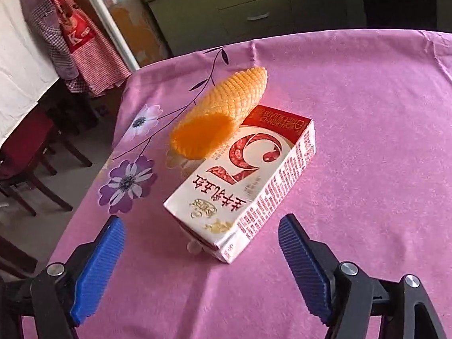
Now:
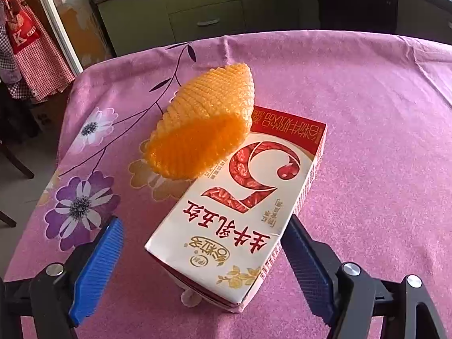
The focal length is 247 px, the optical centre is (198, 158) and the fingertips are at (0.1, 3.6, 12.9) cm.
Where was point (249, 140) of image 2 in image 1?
[247, 132]
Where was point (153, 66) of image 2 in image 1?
[192, 68]
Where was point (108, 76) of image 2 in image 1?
[155, 77]
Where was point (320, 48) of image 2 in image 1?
[338, 47]
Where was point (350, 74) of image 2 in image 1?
[364, 71]
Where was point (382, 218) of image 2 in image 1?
[362, 202]
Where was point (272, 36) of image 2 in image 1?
[294, 39]
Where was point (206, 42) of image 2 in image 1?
[237, 46]
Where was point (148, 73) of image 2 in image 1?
[188, 74]
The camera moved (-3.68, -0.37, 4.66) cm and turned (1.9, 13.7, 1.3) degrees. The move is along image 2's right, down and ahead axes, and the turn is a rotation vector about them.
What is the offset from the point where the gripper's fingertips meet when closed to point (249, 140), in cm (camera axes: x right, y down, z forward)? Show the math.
Same point in image 1: (247, 132)
Lens distortion: small
With the camera's turn undone = (247, 132) rotated by (-1.9, -13.7, -1.3) degrees = (187, 140)
Disparity in x = 187 - 249 = -62 px
Pixels from centre = 187 - 198 = -11 px
Depth = (focal length * move right - pixels from centre * move ahead) / disparity = (247 * (-3.68) - (-11) * 4.66) / (-62) = (-908.96 - (-51.26)) / (-62) = -857.7 / (-62) = 13.8 cm
Right of the camera = (x - centre x) * depth / focal length = (249 - 198) * 13.8 / 247 = 2.8 cm
Down from the camera = (y - centre y) * depth / focal length = (140 - 158) * 13.8 / 247 = -1.0 cm
From the fingertips = (right, down, depth) - fingertips = (2.8, -1.0, 13.8) - (0.1, 3.6, 12.9) = (2.7, -4.6, 0.9) cm
If I closed now, would that point be between the fingertips? no
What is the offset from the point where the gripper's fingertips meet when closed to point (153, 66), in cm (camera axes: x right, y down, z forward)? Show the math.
Same point in image 1: (192, 68)
Lens distortion: too large to triangulate
Estimated depth: about 29.5 cm
Right of the camera: about -5.7 cm
Down from the camera: about -11.8 cm
From the fingertips = (right, down, depth) - fingertips = (-5.7, -11.8, 29.5) - (0.1, 3.6, 12.9) = (-5.8, -15.4, 16.6) cm
If I closed now, would that point be between the fingertips? no
